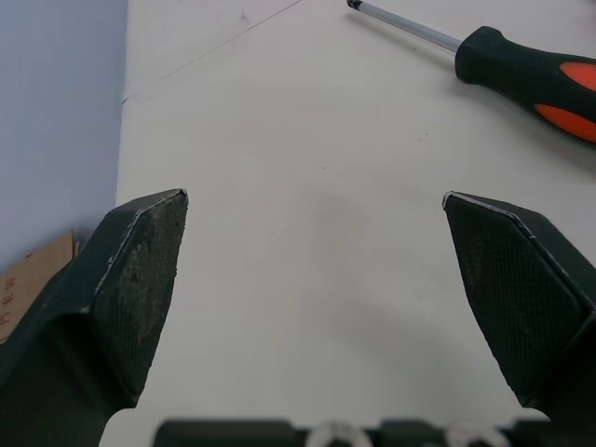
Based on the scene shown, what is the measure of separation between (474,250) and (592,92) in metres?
0.13

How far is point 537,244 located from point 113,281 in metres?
0.07

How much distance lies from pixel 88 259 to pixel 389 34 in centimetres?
26.4

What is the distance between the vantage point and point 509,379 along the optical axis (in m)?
0.07

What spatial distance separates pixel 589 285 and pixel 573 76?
0.15 meters

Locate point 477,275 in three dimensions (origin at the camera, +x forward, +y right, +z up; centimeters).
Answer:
(8.1, 4.1, -1.2)

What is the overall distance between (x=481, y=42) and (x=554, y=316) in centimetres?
19.0

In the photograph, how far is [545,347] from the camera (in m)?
0.06

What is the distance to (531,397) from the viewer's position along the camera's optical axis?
63mm

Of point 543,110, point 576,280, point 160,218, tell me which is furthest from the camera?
point 543,110

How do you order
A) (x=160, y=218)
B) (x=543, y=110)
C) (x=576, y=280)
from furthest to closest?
(x=543, y=110) > (x=160, y=218) > (x=576, y=280)

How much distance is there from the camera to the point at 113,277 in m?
0.06

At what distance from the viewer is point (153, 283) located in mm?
72

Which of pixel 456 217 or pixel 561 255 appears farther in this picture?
pixel 456 217

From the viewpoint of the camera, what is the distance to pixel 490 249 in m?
0.08

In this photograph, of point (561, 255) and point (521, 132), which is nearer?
point (561, 255)

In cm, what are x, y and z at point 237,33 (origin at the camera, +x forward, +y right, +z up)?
(37.7, -6.1, 19.6)

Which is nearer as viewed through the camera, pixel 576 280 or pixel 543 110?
pixel 576 280

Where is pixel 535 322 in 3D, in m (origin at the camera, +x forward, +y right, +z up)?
(0.062, 0.041, -0.017)

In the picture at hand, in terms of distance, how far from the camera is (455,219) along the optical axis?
93mm

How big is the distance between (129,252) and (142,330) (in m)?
0.01

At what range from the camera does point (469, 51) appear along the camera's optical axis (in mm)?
201

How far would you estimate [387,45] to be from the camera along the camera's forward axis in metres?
0.25
